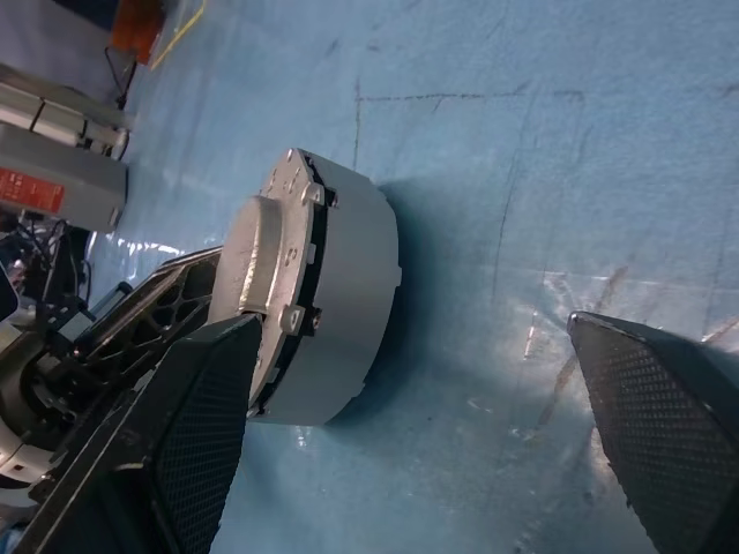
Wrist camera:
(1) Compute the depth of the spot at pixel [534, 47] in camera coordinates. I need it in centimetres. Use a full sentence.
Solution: Along the camera's viewing axis, the spot at pixel [534, 47] is 13.7cm out.
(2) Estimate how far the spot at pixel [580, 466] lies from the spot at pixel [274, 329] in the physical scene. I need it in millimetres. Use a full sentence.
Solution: In the real scene, the spot at pixel [274, 329] and the spot at pixel [580, 466] are separated by 80mm, point to point.
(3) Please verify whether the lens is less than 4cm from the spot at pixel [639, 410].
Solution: No
